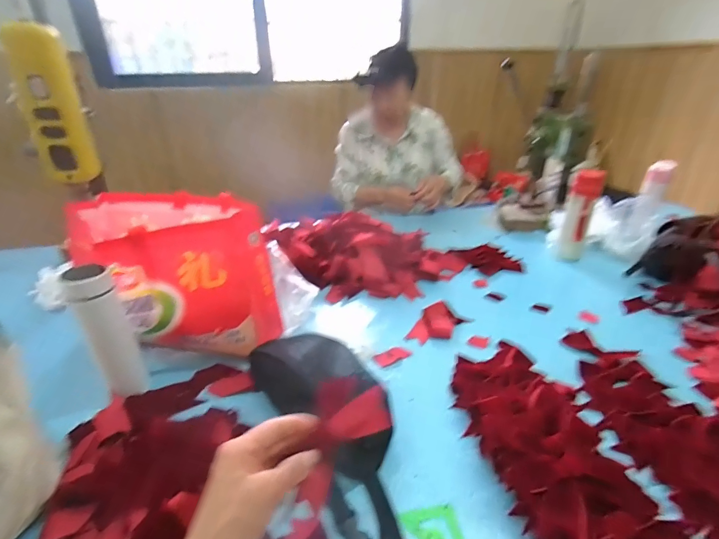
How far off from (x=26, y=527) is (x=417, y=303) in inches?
27.28

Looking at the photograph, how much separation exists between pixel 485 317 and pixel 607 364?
22.6 centimetres

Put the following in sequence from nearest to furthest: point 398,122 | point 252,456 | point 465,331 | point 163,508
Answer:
point 252,456
point 163,508
point 465,331
point 398,122

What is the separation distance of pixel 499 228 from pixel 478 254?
0.789 ft

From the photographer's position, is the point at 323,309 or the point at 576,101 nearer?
the point at 323,309

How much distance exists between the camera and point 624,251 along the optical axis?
3.315 ft

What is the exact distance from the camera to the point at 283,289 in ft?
2.825

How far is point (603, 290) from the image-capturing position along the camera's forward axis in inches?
36.02

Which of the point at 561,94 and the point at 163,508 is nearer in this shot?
the point at 163,508

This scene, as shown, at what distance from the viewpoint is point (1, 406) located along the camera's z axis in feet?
1.354

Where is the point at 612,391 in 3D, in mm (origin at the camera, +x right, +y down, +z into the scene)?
(399, 193, 619)

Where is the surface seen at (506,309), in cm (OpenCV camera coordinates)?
(31.8, 8.6, 84.8)

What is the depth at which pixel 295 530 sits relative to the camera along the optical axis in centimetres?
44.5

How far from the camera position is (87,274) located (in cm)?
56.5

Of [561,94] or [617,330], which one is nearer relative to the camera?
[617,330]

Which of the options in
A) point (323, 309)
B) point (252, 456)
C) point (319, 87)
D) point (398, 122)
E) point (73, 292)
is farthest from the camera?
point (319, 87)

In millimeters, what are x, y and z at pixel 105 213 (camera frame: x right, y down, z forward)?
(-473, -105, 732)

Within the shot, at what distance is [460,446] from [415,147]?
3.827ft

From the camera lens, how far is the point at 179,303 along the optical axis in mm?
638

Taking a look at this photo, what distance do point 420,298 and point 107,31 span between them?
8.110 feet

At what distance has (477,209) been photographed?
1.380 metres

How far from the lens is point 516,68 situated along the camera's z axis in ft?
8.194

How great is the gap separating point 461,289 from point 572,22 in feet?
2.648
